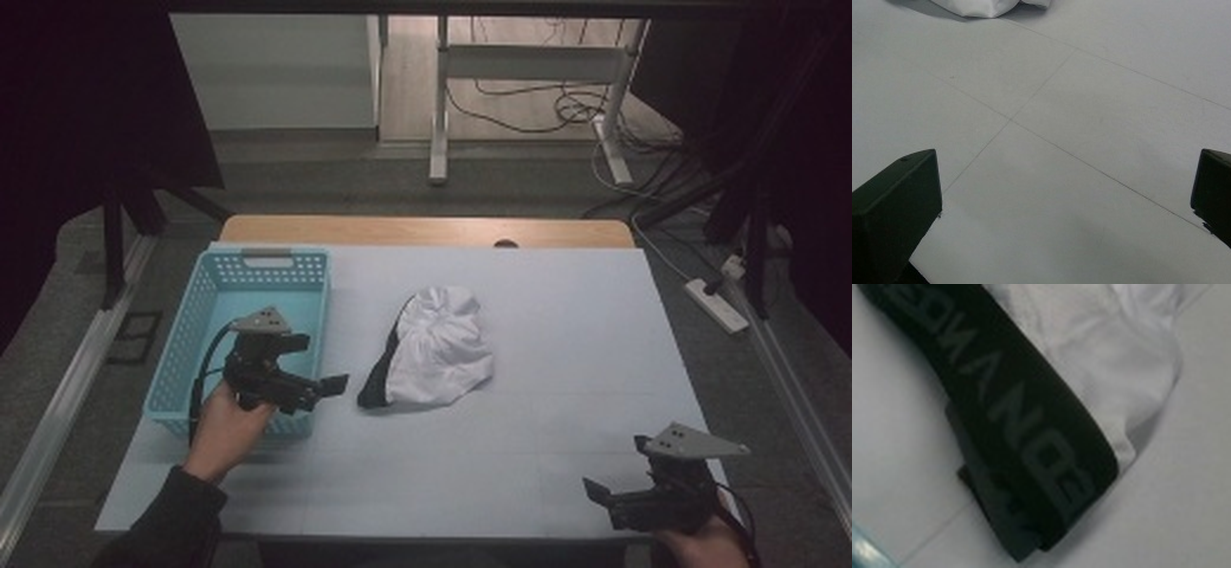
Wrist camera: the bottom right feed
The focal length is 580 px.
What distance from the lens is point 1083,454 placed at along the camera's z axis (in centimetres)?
19.2

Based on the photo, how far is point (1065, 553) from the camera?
0.705ft

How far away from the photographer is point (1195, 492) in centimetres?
24.6

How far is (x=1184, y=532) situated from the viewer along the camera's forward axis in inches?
9.23

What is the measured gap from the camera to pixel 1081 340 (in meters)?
0.22

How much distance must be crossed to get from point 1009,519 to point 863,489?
5.6 centimetres

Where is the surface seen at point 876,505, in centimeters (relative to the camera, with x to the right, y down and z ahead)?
(-5.9, 2.9, 20.5)

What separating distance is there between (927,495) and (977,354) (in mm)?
55

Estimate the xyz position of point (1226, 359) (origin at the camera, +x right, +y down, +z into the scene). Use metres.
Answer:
(0.094, -0.034, 0.298)

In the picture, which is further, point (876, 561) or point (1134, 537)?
point (1134, 537)

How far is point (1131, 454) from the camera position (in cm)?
21.3

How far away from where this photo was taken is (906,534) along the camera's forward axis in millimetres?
202

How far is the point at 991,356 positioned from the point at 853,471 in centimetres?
6.6

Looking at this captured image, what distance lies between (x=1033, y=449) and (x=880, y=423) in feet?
0.23

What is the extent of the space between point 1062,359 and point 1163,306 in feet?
0.33

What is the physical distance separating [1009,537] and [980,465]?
2.7cm

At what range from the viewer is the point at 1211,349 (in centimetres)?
29.9

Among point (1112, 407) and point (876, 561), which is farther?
point (1112, 407)

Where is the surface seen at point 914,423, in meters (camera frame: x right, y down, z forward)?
(-0.051, -0.001, 0.228)

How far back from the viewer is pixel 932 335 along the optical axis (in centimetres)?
22.6
